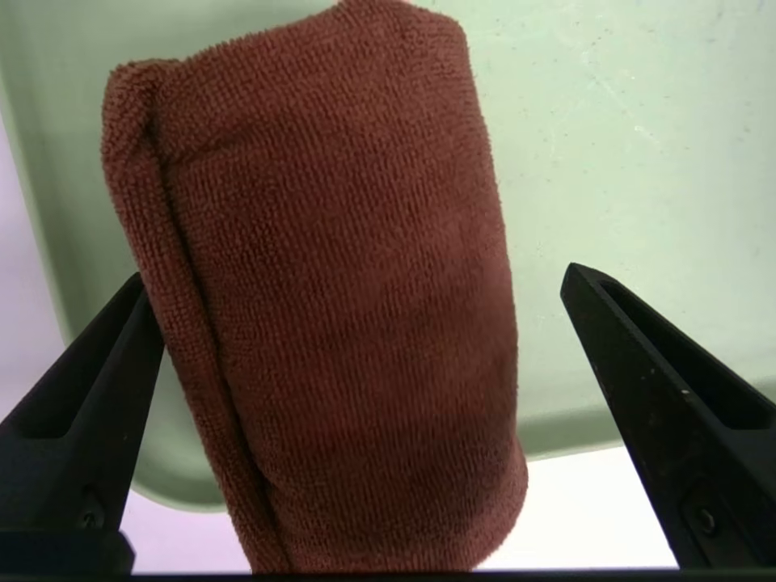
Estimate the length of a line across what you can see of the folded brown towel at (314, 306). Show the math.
Actual size: about 7.2 cm
Opposite edges: (164, 342), (508, 260)
Size in pixels = sqrt((508 - 164)^2 + (342 - 260)^2) = 354 px
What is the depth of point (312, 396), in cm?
9.8
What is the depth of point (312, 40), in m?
0.09
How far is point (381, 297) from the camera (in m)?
0.10
